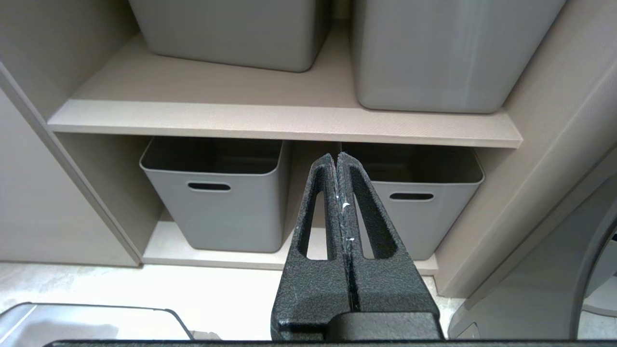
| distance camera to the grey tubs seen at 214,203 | 57.7 cm |
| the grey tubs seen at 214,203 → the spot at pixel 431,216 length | 40.2 cm |
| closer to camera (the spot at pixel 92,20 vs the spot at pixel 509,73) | the spot at pixel 509,73 |
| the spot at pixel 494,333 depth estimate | 49.3 cm |
